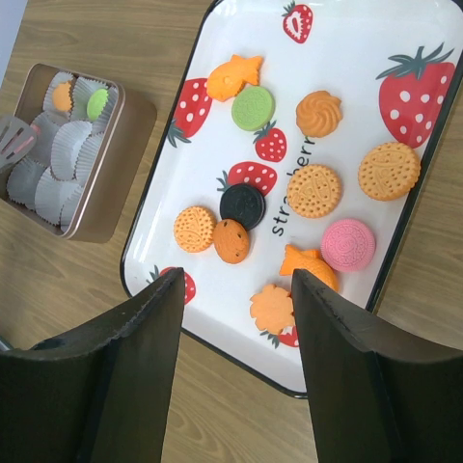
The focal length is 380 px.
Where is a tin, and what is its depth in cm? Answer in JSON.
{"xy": [127, 164], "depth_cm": 43.1}
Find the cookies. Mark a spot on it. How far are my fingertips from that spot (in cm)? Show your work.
Where the fingertips would meet: pixel (234, 276), depth: about 14.9 cm
Cookies: pixel (313, 191), depth: about 32.5 cm
Forward = object depth - fingertip depth = 32.5 - 14.9 = 17.6 cm
Right of the fingertips: about 6.7 cm
Down from the fingertips: about -5.3 cm
Total distance = sqrt(forward^2 + right^2 + down^2) = sqrt(17.6^2 + 6.7^2 + (-5.3)^2) = 19.6 cm
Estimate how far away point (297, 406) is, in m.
0.326
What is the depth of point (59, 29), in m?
0.552
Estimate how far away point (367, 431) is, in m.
0.067
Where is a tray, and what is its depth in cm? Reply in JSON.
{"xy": [349, 39], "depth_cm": 33.4}
